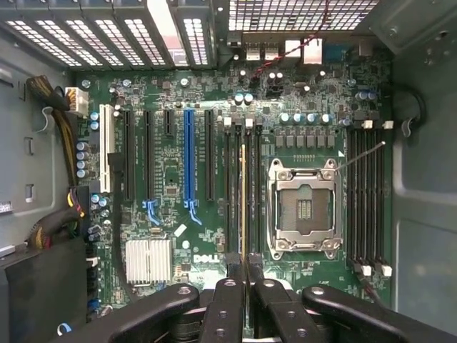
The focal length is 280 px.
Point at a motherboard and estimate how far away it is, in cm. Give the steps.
Location: (280, 128)
Edge pixels: (79, 181), (390, 176)
Size in pixels = sqrt((390 - 79)**2 + (181 - 176)**2) = 311 px
True size ~ 31.9 cm
Depth = focal length * true size / size in pixels = 280 * 31.9 / 311 = 28.7 cm
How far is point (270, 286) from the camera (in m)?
0.109
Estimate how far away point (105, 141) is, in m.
0.274
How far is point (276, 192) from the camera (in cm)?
28.5
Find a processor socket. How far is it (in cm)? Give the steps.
Location: (303, 196)
Edge pixels: (304, 168), (304, 251)
Size in pixels = 251 - 168 = 83 px
True size ~ 8.4 cm
Depth = focal length * true size / size in pixels = 280 * 8.4 / 83 = 28.3 cm
